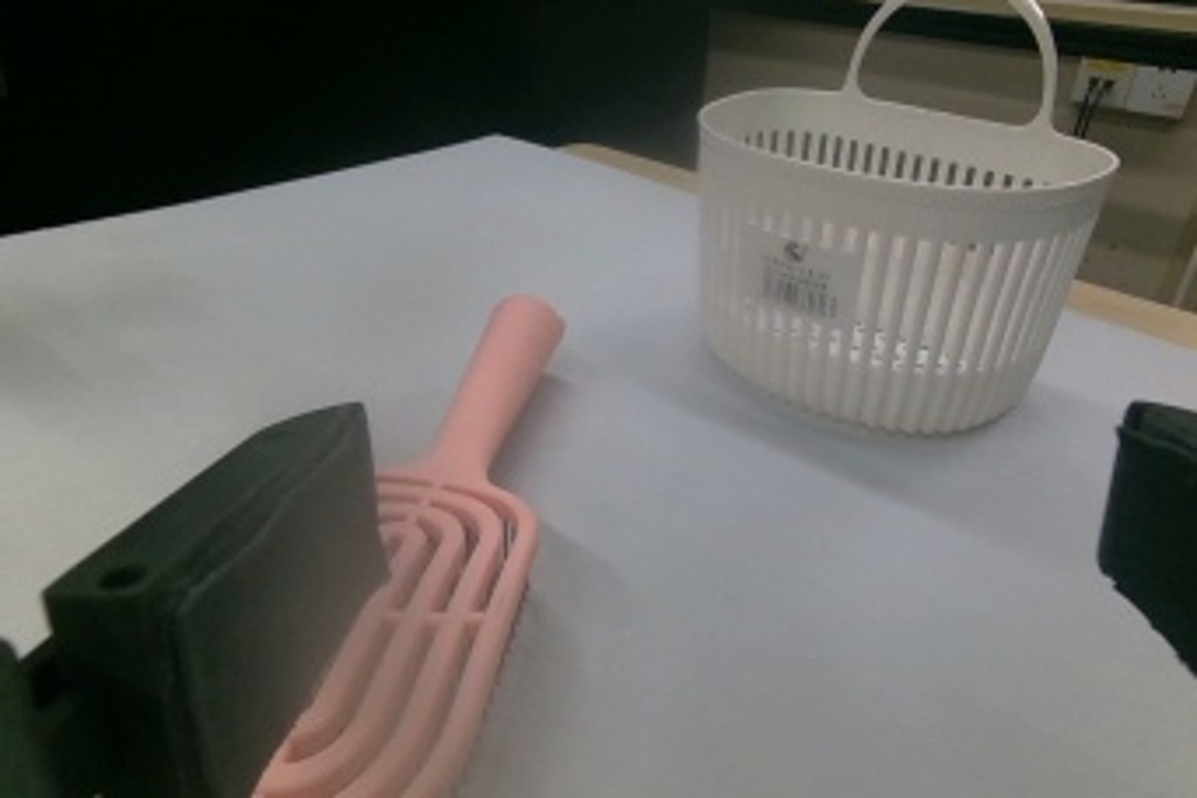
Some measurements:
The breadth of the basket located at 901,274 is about 163 millimeters.
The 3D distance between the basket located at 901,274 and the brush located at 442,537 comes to 166 millimeters.
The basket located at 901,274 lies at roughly 255 millimeters from the camera.
